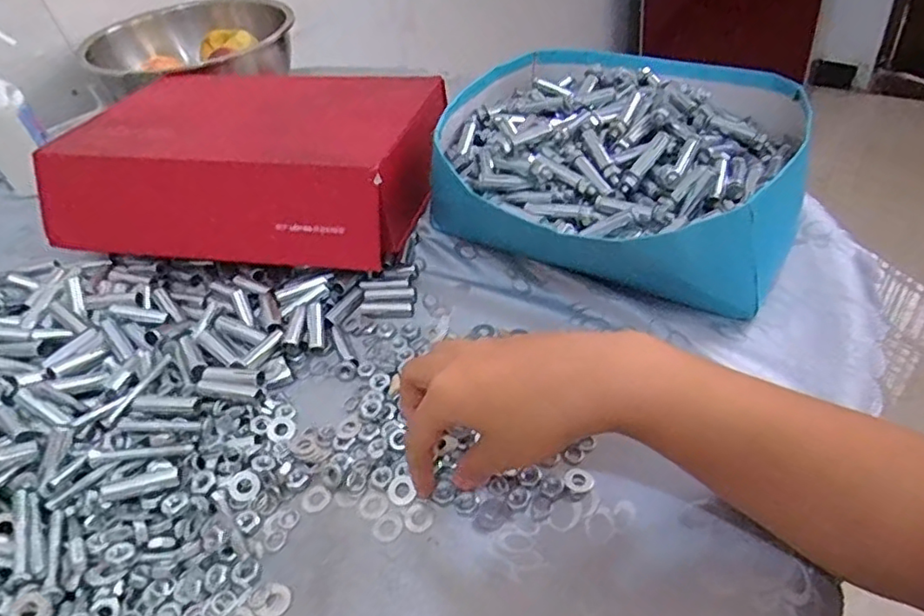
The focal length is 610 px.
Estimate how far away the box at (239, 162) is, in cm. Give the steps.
Endpoints: (34, 172), (431, 172)
Real span ≈ 35.6 cm
Span in pixels = 431 − 34 = 397 px
Depth = focal length × real span / span in pixels = 610 × 35.6 / 397 = 54.7 cm
